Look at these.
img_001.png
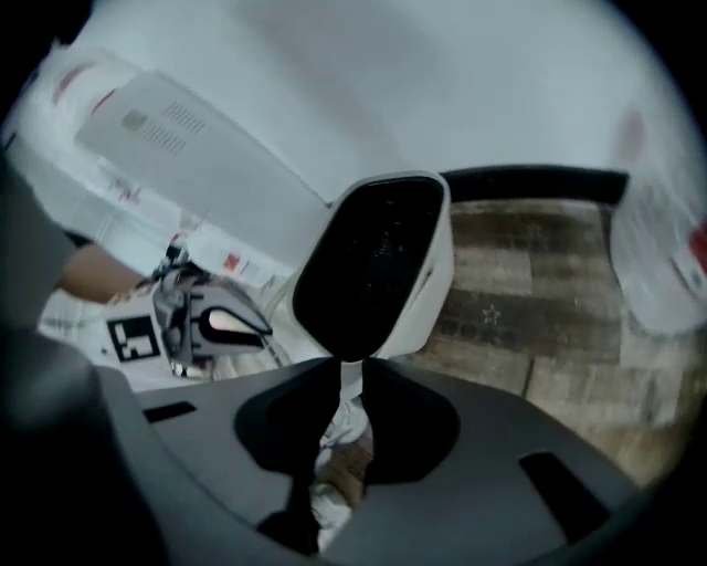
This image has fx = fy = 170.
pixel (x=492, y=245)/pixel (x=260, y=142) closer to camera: pixel (x=492, y=245)
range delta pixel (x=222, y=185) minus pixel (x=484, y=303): 5.3 cm
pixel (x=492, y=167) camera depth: 25.5 cm
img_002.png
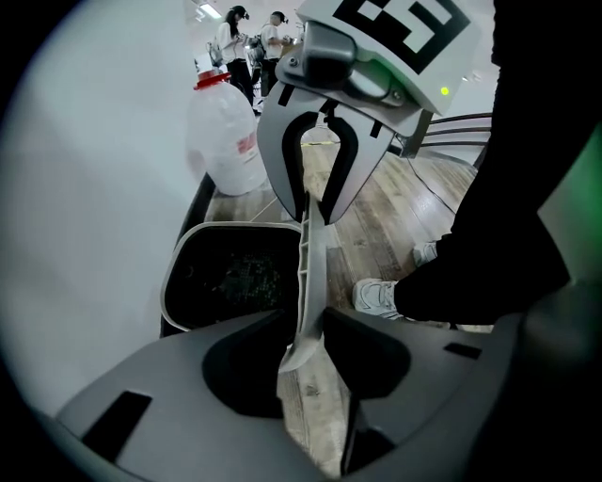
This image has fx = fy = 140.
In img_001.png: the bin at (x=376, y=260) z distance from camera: 27.8 cm
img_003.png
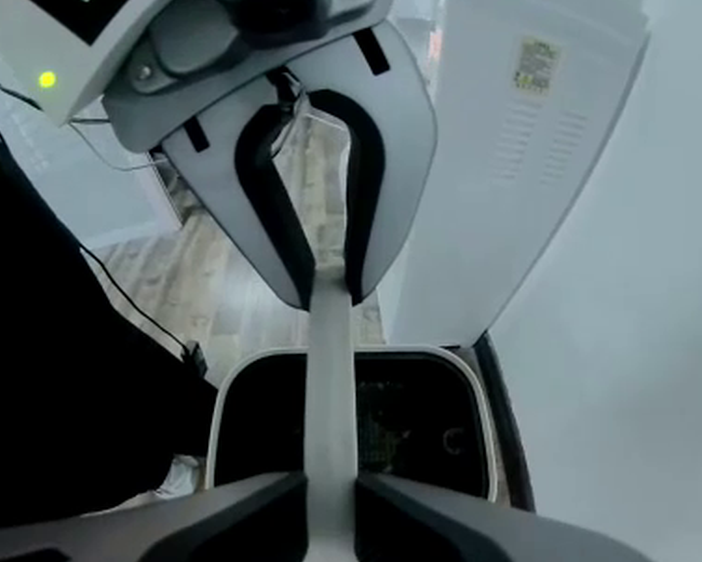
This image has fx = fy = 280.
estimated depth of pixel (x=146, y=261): 112.1 cm
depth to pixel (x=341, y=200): 131.1 cm
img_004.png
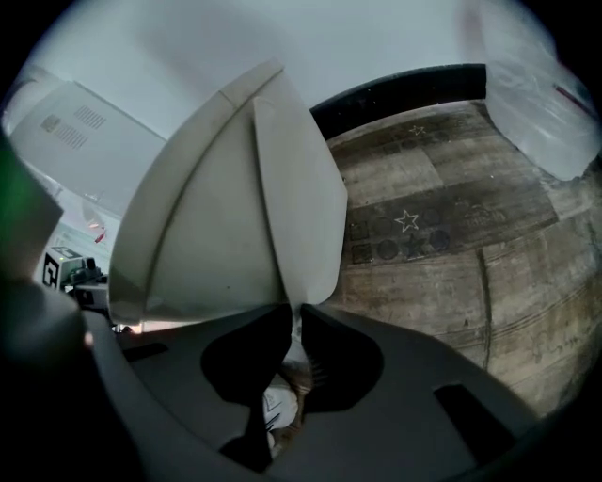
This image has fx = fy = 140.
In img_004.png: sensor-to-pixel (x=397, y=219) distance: 18.8 cm
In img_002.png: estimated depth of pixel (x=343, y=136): 9.4 cm
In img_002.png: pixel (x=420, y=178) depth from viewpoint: 70.0 cm
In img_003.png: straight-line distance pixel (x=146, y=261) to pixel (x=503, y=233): 135.2 cm
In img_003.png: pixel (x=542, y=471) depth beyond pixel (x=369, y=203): 33.1 cm
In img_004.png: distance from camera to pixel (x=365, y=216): 22.0 cm
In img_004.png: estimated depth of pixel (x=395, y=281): 16.6 cm
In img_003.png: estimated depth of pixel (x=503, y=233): 49.9 cm
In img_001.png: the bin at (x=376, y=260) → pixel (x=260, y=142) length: 47.7 cm
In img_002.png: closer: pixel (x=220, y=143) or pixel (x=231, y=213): pixel (x=220, y=143)
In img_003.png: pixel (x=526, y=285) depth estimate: 58.4 cm
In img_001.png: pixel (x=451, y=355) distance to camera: 28.0 cm
